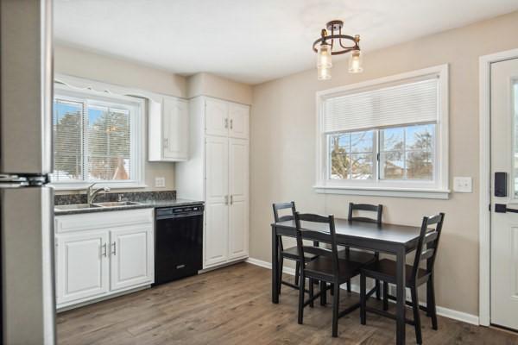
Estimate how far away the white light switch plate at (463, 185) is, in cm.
267.2
